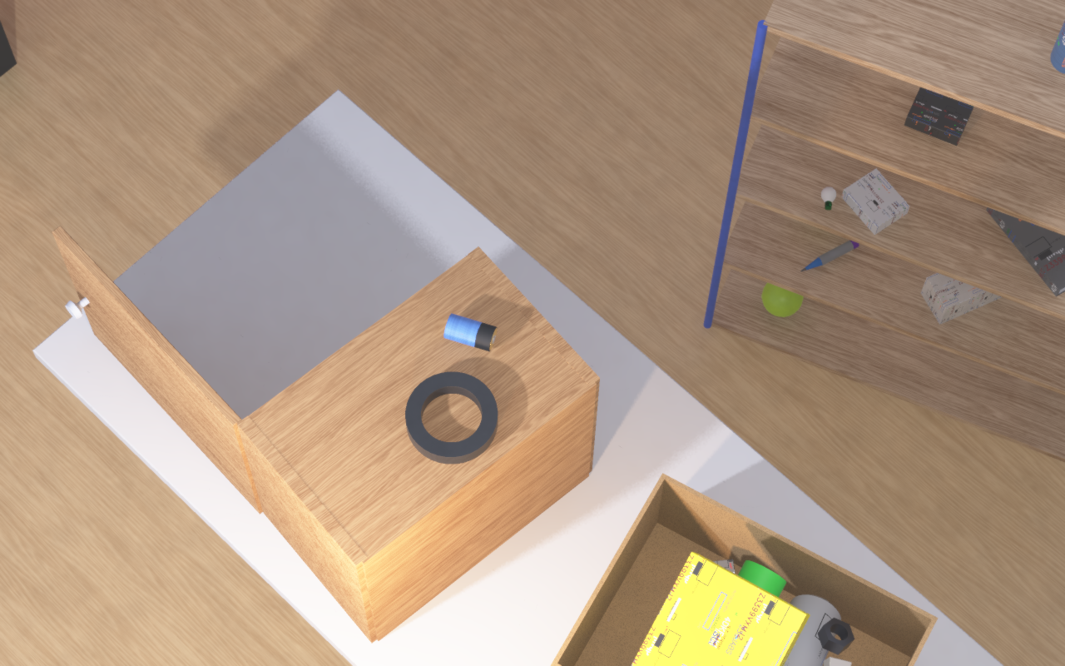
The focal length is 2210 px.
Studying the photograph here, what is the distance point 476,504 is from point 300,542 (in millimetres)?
270

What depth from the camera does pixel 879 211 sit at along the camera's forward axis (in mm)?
3683

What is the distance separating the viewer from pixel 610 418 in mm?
3125

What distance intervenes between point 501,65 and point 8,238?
102.9 centimetres

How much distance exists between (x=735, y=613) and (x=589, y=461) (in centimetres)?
36.5

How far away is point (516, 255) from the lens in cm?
323.3

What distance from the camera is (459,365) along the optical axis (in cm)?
280.5

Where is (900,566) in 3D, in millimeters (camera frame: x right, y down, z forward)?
(667, 423, 4006)

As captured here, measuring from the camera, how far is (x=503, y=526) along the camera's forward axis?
2.985 meters

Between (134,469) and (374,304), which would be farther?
(134,469)

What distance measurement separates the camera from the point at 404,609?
2958 mm

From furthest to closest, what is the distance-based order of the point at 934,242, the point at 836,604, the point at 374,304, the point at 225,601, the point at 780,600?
the point at 225,601 → the point at 934,242 → the point at 374,304 → the point at 836,604 → the point at 780,600

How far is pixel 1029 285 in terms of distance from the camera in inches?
144.02

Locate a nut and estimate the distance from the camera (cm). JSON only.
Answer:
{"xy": [840, 631], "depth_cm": 287.1}

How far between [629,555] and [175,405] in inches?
25.58

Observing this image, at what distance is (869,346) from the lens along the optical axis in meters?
4.175

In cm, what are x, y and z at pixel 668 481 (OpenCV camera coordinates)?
(17.9, 19.5, 290.5)

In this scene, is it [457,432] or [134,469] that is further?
[134,469]
